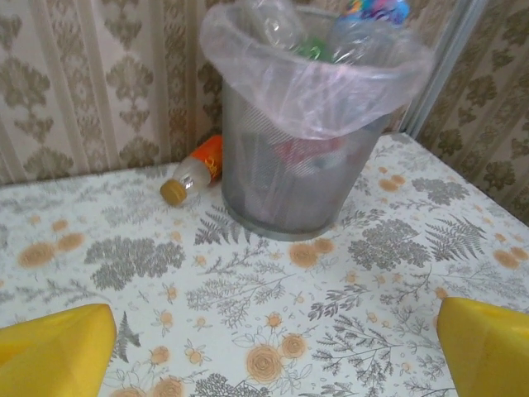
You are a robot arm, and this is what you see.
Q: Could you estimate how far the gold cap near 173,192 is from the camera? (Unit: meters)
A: I'd estimate 0.502 m.
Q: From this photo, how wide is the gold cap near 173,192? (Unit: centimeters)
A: Probably around 4.0 cm.
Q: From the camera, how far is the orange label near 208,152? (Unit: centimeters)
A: It's 55.2 cm away.
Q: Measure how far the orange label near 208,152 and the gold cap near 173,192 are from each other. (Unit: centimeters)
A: Somewhere around 9.6 cm.
